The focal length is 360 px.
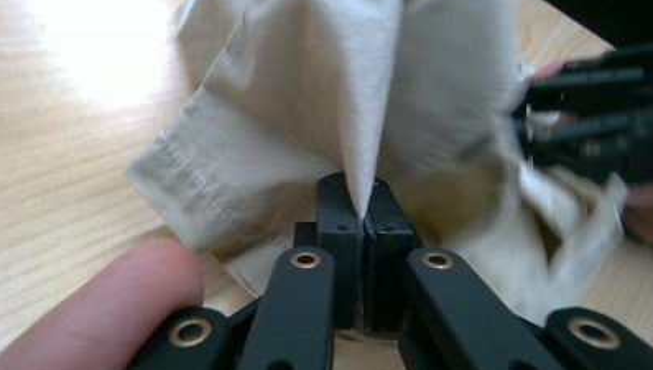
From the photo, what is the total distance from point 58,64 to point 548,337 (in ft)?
0.727

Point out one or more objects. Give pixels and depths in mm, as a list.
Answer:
- thin cloth [313,91]: 110 mm

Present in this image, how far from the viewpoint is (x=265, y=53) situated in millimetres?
108

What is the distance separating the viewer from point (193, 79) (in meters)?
0.194

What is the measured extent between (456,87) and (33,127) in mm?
173

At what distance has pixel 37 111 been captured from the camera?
155mm

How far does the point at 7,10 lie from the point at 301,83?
0.186 metres

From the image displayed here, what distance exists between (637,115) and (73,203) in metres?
0.240

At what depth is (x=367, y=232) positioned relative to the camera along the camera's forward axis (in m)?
0.084

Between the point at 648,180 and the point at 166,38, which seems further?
the point at 166,38

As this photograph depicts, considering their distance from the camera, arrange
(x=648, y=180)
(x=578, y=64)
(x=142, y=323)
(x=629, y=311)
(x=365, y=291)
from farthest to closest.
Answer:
(x=578, y=64), (x=629, y=311), (x=648, y=180), (x=365, y=291), (x=142, y=323)

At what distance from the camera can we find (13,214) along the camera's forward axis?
128 mm

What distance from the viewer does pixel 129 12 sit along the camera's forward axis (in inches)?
8.31

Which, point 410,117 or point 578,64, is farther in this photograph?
point 578,64

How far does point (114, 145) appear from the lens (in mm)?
156

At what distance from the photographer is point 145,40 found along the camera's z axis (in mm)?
201

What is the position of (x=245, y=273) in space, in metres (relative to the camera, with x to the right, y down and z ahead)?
(-0.029, 0.032, 0.128)

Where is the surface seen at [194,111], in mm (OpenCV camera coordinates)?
(-49, -28, 132)
